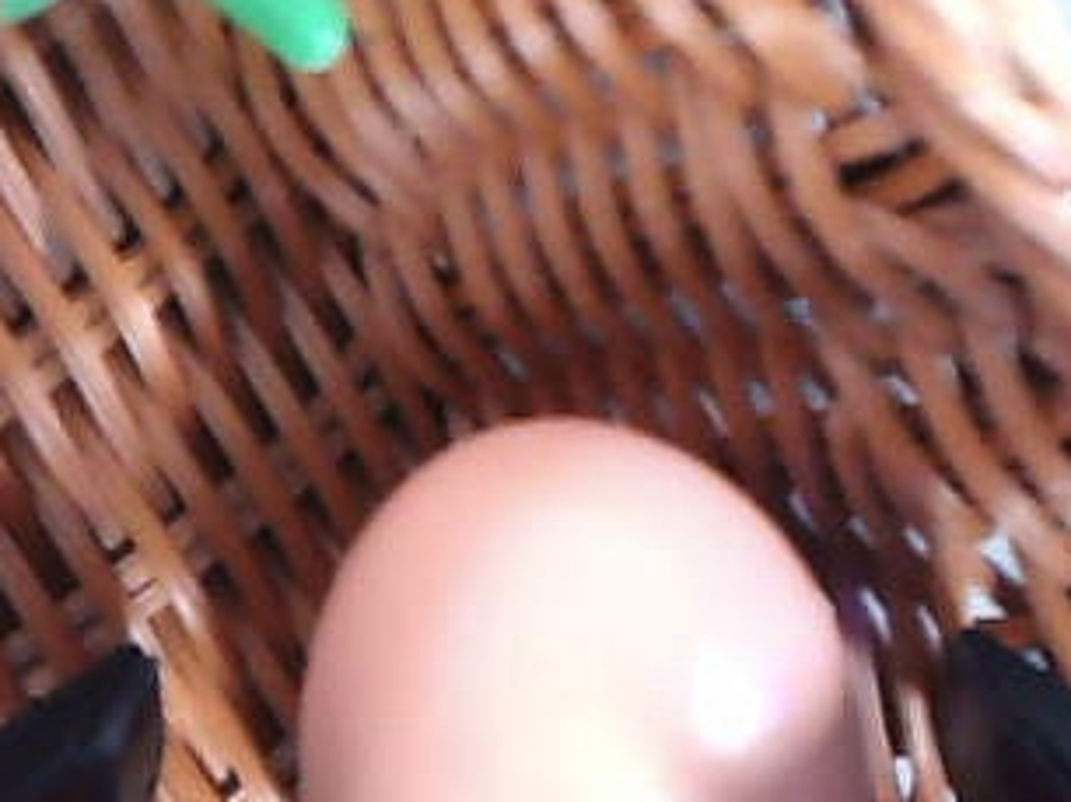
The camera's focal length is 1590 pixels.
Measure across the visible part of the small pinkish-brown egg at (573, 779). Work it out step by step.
True size ≈ 4.4 cm
Opposite edges: (302, 779), (876, 779)
Size in pixels = 876 - 302 = 574 px
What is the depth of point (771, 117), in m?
0.112
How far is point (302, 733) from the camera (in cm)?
12.3
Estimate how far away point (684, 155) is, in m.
0.117
